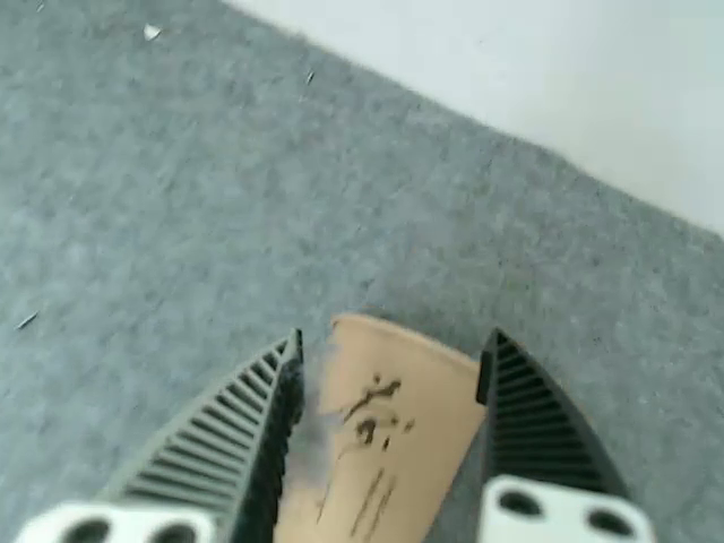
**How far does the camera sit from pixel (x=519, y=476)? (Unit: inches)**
3.3 in

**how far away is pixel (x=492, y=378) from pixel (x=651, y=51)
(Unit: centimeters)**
20.8 cm

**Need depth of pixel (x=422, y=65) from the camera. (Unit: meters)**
0.243 m

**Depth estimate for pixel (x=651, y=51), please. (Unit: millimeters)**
237 mm

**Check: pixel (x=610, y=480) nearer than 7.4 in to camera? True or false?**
true

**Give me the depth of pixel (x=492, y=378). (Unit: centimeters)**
10.9 cm

